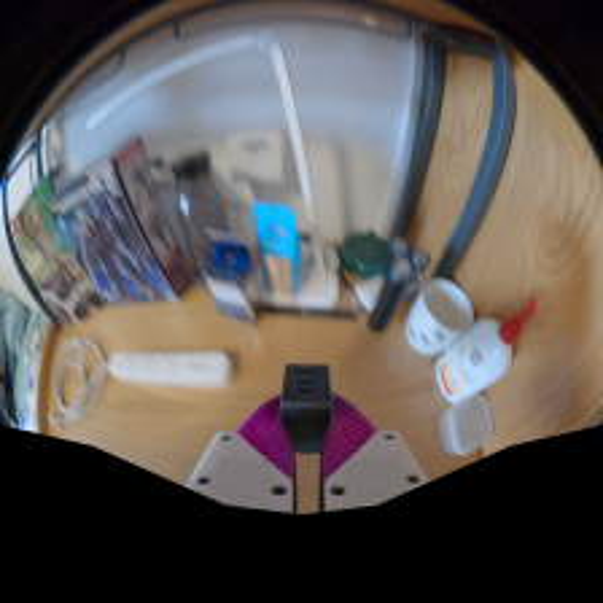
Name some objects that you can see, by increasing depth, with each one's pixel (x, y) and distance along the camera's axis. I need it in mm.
- book: [133, 165]; 210 mm
- white glue bottle: [477, 359]; 224 mm
- clear plastic container: [467, 423]; 234 mm
- blue box: [275, 224]; 279 mm
- white power strip: [189, 370]; 299 mm
- white mug: [440, 313]; 320 mm
- green round container: [367, 254]; 431 mm

